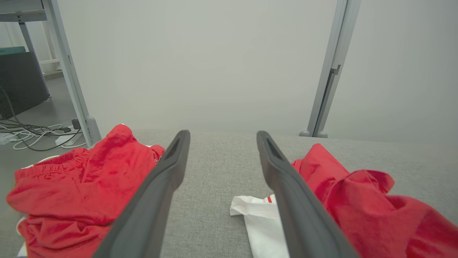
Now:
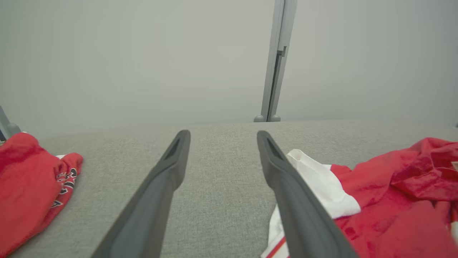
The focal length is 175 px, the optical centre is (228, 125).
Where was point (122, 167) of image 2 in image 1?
[197, 161]
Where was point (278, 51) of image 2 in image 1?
[331, 69]
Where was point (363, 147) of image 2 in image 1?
[423, 172]
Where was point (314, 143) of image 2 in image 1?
[370, 162]
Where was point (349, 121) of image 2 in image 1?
[407, 145]
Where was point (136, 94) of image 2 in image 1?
[194, 101]
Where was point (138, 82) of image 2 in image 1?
[197, 90]
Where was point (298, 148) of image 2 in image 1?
[355, 165]
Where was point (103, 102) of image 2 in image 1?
[166, 105]
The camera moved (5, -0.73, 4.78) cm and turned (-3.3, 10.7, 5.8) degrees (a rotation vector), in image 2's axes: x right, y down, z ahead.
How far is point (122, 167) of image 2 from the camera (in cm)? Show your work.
In image 1: (197, 161)
Lens distortion: small
With the camera's turn undone = (197, 161) rotated by (3.3, -10.7, -5.8) degrees = (166, 157)
Disparity in x = 166 - 122 = 44 px
Pixels from centre = 166 - 228 = -62 px
Depth = (focal length * move right - pixels from centre * move ahead) / disparity = (175 * 5 - (-62) * 4.78) / 44 = (875 - (-296.36)) / 44 = 1171.36 / 44 = 26.6 cm
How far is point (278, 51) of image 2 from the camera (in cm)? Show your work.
In image 1: (331, 69)
Lens distortion: small
With the camera's turn undone = (331, 69) rotated by (3.3, -10.7, -5.8) degrees = (287, 55)
Disparity in x = 287 - 278 = 9 px, too small to triangulate
Depth ~ 61.5 cm
